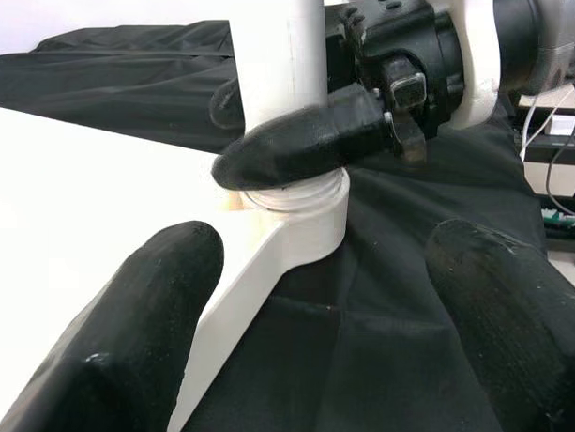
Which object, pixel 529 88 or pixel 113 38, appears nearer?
pixel 529 88

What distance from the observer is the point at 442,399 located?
0.148 metres

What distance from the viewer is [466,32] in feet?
0.401

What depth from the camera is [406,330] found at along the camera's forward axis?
0.174m

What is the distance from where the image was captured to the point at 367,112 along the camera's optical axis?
0.129 meters

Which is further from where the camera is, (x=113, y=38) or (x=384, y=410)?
(x=113, y=38)

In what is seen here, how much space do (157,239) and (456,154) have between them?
10.50 inches

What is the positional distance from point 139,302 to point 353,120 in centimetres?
9.3

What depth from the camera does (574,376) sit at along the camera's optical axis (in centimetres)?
5.5

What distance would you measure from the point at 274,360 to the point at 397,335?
56 millimetres

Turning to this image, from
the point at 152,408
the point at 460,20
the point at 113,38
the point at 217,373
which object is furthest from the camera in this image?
the point at 113,38

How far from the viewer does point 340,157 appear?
13.5cm

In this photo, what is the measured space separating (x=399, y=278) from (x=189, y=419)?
0.388 ft

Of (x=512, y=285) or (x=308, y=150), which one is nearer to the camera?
(x=512, y=285)

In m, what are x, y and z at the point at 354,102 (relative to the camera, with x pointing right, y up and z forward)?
(0.023, 0.038, 0.129)

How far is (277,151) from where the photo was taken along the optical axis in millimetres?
134

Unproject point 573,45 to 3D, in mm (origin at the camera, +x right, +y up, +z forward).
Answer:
(98, 58, 128)

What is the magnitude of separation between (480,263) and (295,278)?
0.138m

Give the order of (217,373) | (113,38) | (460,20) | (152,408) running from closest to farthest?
(152,408) → (460,20) → (217,373) → (113,38)

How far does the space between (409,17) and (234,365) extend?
0.156 m

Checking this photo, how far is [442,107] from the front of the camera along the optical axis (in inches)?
5.35

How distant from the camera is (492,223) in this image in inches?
9.32

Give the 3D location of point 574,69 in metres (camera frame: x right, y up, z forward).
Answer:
(0.106, 0.054, 0.138)
